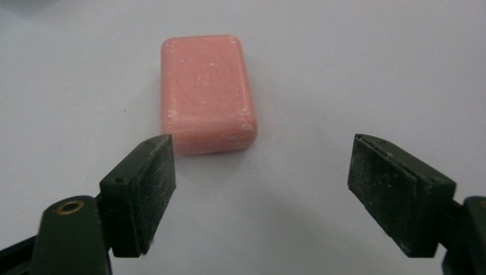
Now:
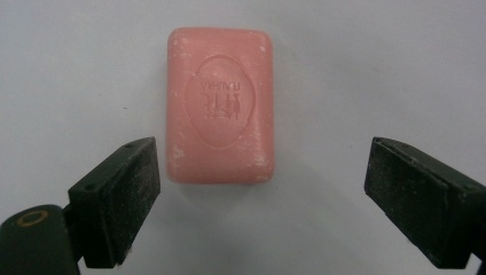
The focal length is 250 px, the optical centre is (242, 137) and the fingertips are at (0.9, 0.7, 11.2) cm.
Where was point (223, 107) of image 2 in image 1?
[207, 78]
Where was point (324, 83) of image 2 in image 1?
[290, 76]
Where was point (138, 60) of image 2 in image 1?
[136, 77]
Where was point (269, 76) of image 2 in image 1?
[242, 58]
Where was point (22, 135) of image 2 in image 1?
[28, 141]
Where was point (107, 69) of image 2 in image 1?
[110, 85]
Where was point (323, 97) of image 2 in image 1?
[292, 86]
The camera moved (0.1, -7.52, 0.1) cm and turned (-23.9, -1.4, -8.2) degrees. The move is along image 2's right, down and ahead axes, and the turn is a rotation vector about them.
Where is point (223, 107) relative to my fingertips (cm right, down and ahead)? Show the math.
Same point in image 1: (207, 78)
Lens distortion: small
With the camera's turn undone = (207, 78) rotated by (23.9, 1.4, 8.2) degrees = (225, -57)
Disparity in y = -57 - 107 = -164 px
Pixels from centre = -57 - 137 = -194 px
Depth = (focal length * move down - pixels from centre * move ahead) / disparity = (250 * (-7.52) - (-194) * 0.1) / (-164) = (-1880 - (-19.4)) / (-164) = -1860.6 / (-164) = 11.3 cm
Right of the camera = (x - centre x) * depth / focal length = (223 - 242) * 11.3 / 250 = -0.9 cm
Down from the camera = (y - centre y) * depth / focal length = (107 - 137) * 11.3 / 250 = -1.4 cm
Offset = (right, down, depth) - fingertips = (-0.9, -1.4, 11.3) - (0.9, 0.7, 11.2) = (-1.8, -2.1, 0.1) cm
Would closing now pinch that exact spot? no
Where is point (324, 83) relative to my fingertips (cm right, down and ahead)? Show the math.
Same point in image 1: (290, 76)
Lens distortion: small
With the camera's turn undone = (290, 76) rotated by (23.9, 1.4, 8.2) degrees = (326, -45)
Disparity in y = -45 - 83 = -128 px
Pixels from centre = -45 - 137 = -182 px
Depth = (focal length * move down - pixels from centre * move ahead) / disparity = (250 * (-7.52) - (-182) * 0.1) / (-128) = (-1880 - (-18.2)) / (-128) = -1861.8 / (-128) = 14.5 cm
Right of the camera = (x - centre x) * depth / focal length = (324 - 242) * 14.5 / 250 = 4.8 cm
Down from the camera = (y - centre y) * depth / focal length = (83 - 137) * 14.5 / 250 = -3.1 cm
Offset = (right, down, depth) - fingertips = (4.8, -3.1, 14.5) - (0.9, 0.7, 11.2) = (3.9, -3.8, 3.3) cm
Would closing now pinch that exact spot? no
